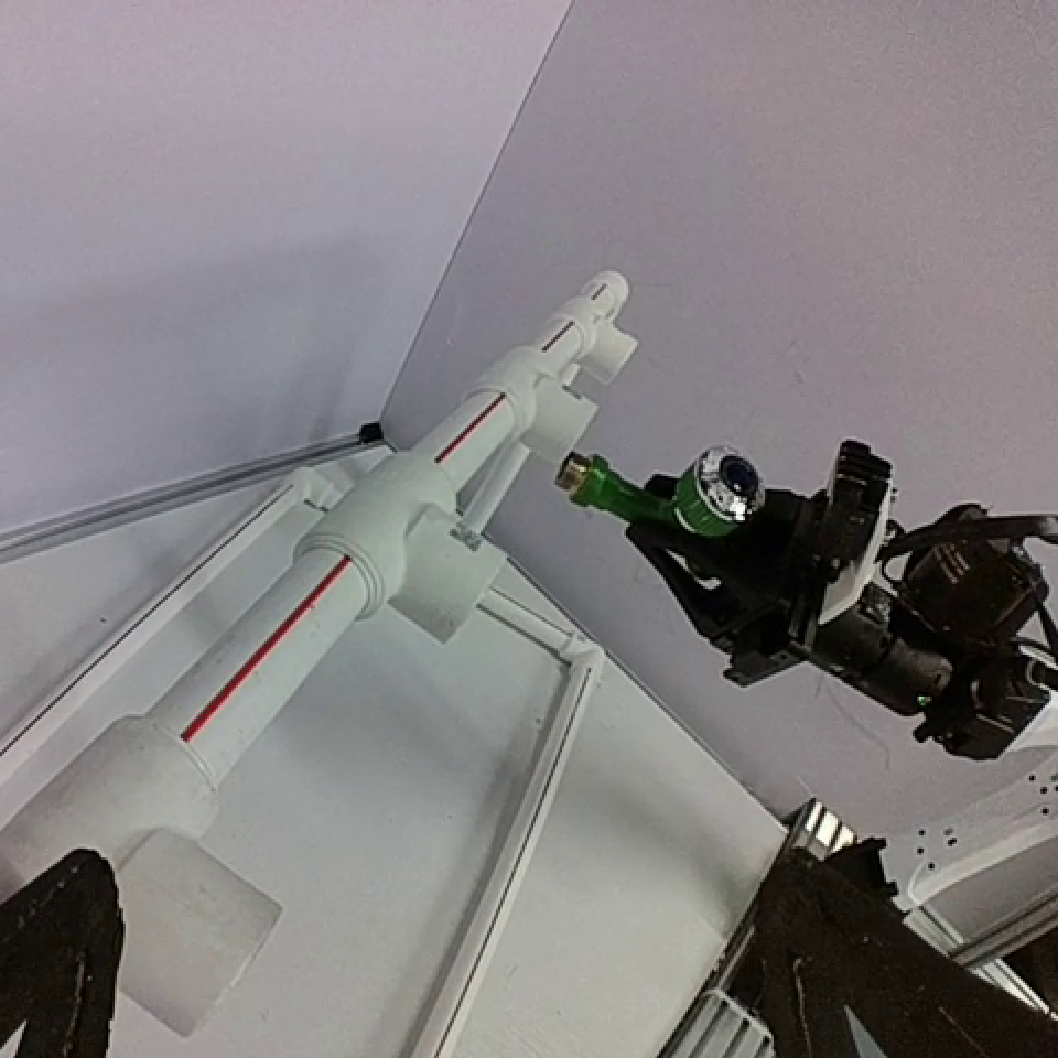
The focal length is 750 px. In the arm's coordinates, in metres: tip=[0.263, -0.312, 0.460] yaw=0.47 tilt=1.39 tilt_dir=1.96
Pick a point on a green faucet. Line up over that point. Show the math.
Green faucet: at (638, 494)
Spot straight below the gripper: below the picture
Gap right in the picture ≈ 0.134 m
Gap up in the picture ≈ 0.259 m
Picture right, in the arm's axes = (cos(yaw), sin(yaw)) = (cos(0.47), sin(0.47)) = (0.892, 0.453)
Picture up, in the arm's axes = (-sin(yaw), cos(yaw)) = (-0.453, 0.892)
Move = gap right * picture right + gap up * picture up = 0.134 * (0.892, 0.453) + 0.259 * (-0.453, 0.892) = (0.002, 0.292) m
Target = tip + move = (0.263, -0.312) + (0.002, 0.292) = (0.265, -0.020) m
Length of the move = sqrt(0.002^2 + 0.292^2) = 0.292 m
Lined up already (within 0.02 m)? 0.292 >= 0.02, so no
